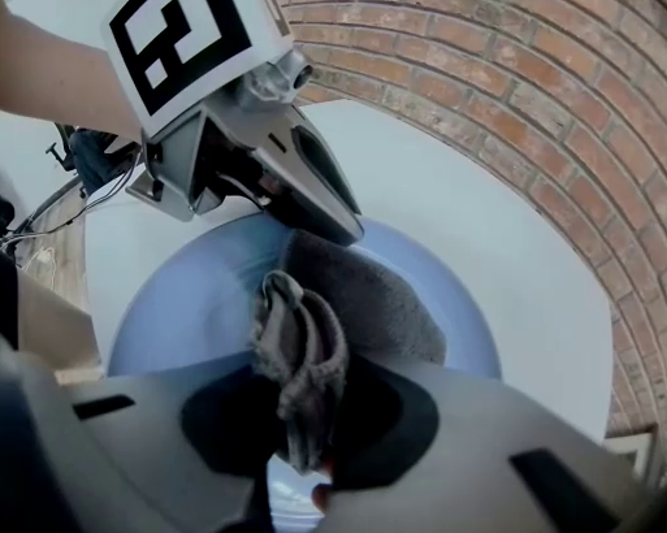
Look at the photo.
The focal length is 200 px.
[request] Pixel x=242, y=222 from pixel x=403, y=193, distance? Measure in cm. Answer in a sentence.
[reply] The direct distance between pixel x=242, y=222 and pixel x=403, y=193 works out to 20.6 cm.
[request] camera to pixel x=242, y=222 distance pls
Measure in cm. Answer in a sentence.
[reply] The camera sees pixel x=242, y=222 at a depth of 13.0 cm.
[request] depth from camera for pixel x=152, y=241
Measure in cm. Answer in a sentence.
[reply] From where the picture was taken, pixel x=152, y=241 is about 15.0 cm away.
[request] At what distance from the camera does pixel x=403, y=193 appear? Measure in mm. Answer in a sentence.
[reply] Measured from the camera, pixel x=403, y=193 is 243 mm away.
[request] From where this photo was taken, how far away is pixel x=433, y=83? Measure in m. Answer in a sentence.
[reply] The distance between the lens and pixel x=433, y=83 is 0.280 m.
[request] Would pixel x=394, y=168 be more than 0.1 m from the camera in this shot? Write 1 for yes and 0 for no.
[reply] 1
